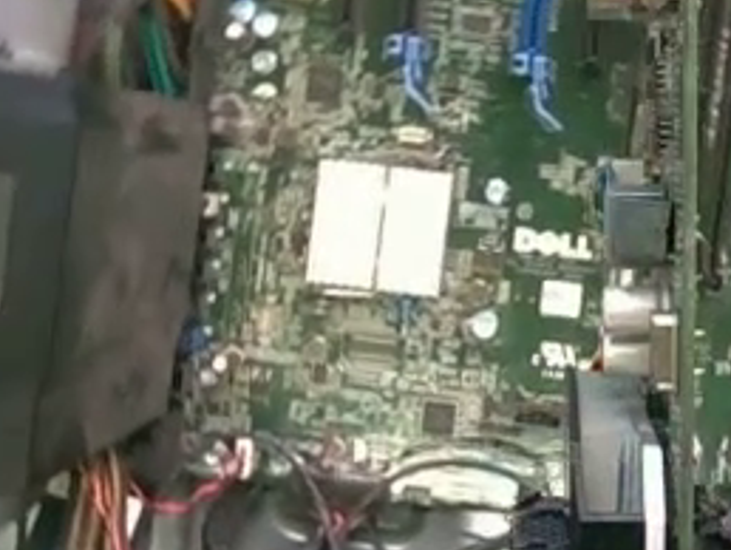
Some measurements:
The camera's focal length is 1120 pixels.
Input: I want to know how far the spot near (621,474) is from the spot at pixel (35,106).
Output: 17.5 cm
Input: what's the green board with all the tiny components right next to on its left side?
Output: a big dark grey plastic piece
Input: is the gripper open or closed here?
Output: can't tell, no clear gripper in view
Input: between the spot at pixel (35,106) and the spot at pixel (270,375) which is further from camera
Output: the spot at pixel (270,375)
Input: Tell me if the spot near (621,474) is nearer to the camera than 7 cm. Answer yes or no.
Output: no
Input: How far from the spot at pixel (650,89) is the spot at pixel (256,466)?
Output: 18.2 cm
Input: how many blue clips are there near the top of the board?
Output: there are two blue clips near the top.
